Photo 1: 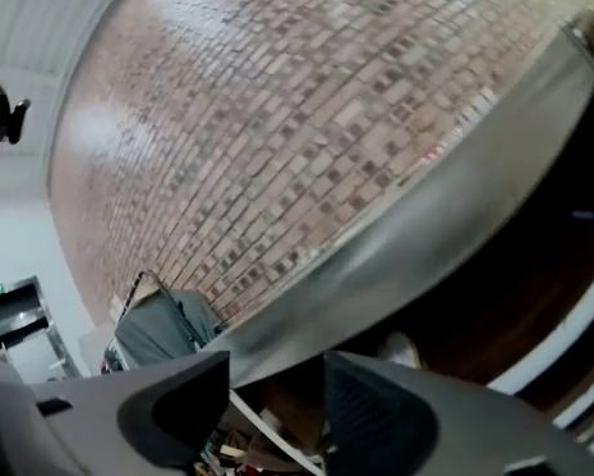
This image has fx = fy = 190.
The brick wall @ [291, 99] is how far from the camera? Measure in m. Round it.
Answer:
It's 0.65 metres away.
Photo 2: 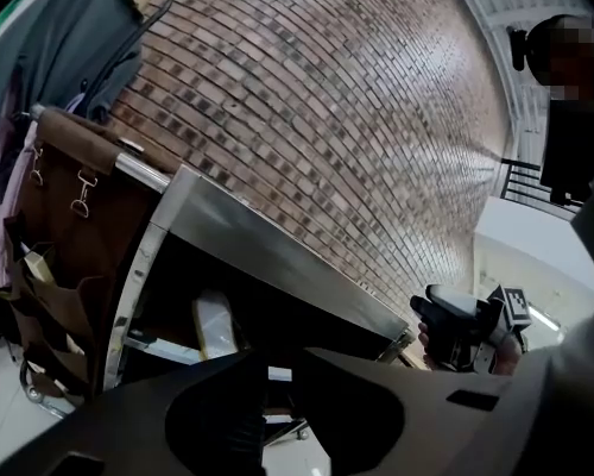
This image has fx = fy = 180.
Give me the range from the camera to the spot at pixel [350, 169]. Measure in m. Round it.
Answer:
Roughly 0.87 metres from the viewpoint.
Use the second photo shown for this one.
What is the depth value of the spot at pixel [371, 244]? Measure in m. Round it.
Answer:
About 1.09 metres from the camera.
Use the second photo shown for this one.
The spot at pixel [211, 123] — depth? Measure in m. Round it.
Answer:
Depth: 0.57 metres.
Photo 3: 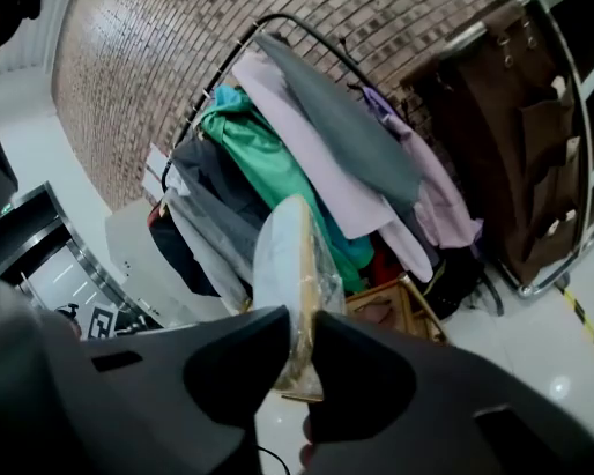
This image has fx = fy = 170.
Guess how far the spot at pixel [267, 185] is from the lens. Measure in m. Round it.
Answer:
The depth is 0.41 metres.
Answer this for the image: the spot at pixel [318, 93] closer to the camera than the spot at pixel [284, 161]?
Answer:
Yes.
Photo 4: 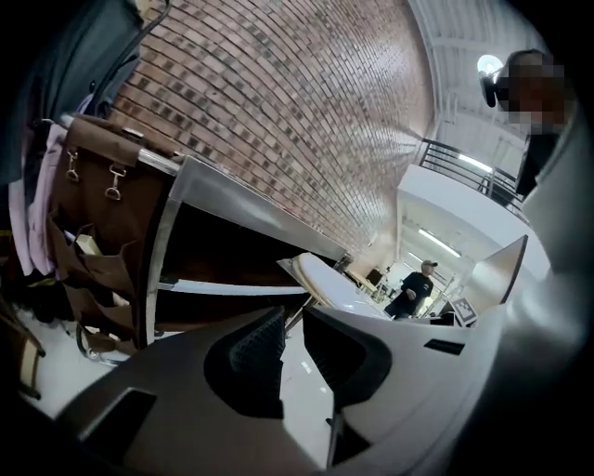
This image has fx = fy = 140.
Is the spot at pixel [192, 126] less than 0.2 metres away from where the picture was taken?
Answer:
No.
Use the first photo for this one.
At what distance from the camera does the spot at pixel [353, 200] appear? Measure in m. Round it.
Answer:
It's about 0.65 metres away.
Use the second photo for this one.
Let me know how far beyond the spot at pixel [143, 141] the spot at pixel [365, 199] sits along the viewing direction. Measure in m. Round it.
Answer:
Approximately 0.47 metres.
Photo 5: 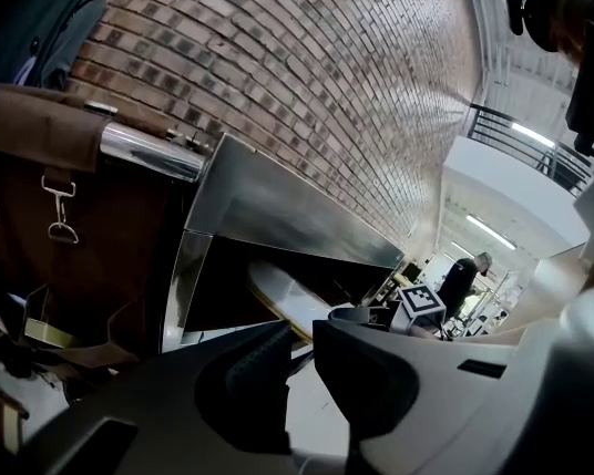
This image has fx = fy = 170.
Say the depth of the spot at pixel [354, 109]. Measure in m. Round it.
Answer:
It's 0.69 metres away.
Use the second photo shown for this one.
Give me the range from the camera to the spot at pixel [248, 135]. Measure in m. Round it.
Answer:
0.64 metres, roughly.
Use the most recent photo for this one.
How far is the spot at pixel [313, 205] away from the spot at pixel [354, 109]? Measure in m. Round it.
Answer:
Approximately 0.85 metres.
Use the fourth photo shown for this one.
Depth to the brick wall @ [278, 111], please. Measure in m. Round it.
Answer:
Roughly 0.63 metres.
